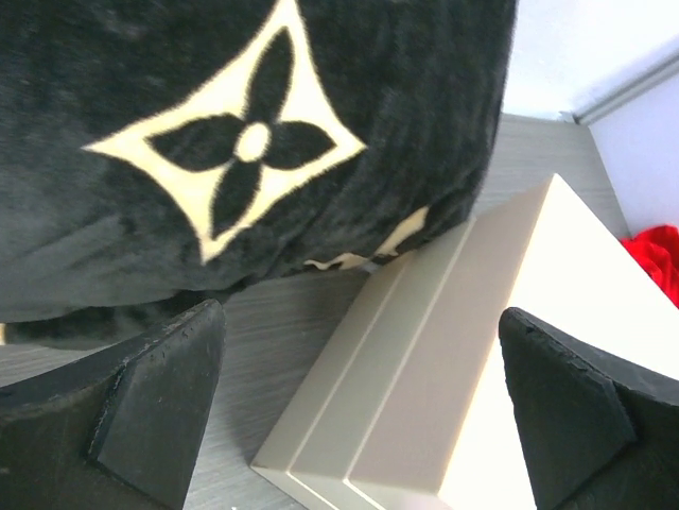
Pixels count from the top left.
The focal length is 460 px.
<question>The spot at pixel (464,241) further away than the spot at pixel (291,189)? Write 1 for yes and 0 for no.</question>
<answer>1</answer>
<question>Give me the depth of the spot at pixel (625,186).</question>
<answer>85.4 cm.</answer>
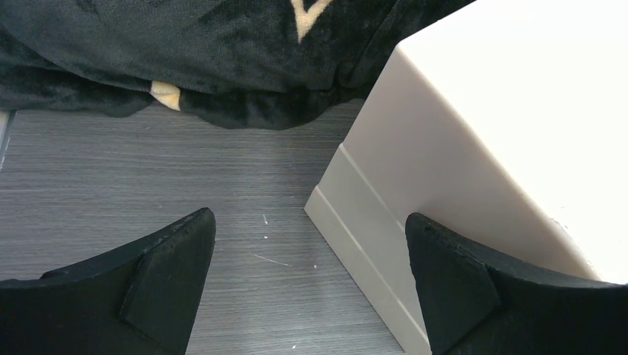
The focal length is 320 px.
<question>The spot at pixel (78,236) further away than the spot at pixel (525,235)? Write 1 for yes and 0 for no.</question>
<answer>1</answer>
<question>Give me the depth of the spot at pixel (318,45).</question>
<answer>26.3 cm.</answer>
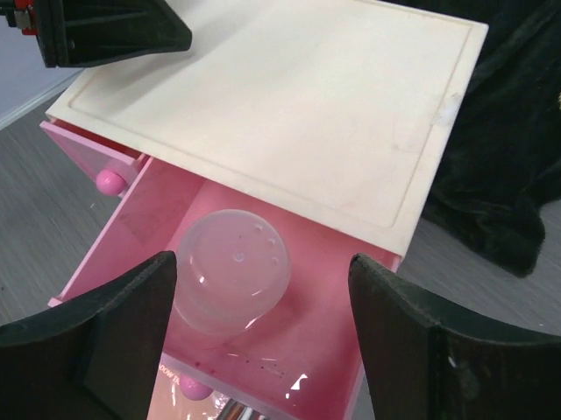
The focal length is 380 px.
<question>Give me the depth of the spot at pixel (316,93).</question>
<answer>22.6 cm.</answer>
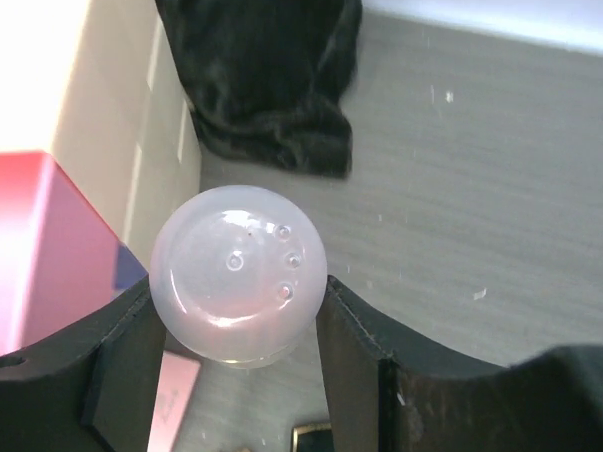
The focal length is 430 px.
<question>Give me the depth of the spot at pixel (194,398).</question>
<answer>32.4 cm.</answer>
